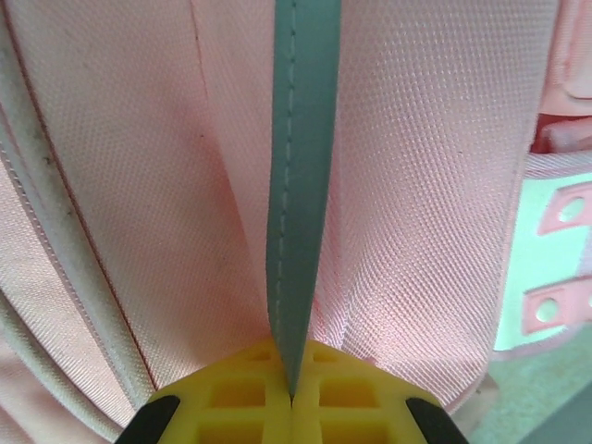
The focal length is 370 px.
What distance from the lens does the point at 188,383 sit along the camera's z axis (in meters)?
0.068

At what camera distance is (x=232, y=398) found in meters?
0.072

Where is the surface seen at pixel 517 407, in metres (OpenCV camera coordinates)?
(0.341, 0.273, 0.539)

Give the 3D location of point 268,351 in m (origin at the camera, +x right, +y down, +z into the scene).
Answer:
(-0.005, 0.029, 0.083)

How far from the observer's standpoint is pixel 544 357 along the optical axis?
1.631 feet

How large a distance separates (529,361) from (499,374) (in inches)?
2.07

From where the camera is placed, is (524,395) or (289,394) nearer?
(289,394)

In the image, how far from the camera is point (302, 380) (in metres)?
0.069

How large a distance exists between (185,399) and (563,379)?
0.689 metres

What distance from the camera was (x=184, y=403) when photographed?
0.062 metres

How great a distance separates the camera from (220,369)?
0.074m

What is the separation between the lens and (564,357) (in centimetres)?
51.9

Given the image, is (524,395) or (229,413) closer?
(229,413)

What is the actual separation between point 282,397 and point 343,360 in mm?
18

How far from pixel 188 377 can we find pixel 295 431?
1.01 inches

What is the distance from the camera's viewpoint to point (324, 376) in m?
0.072
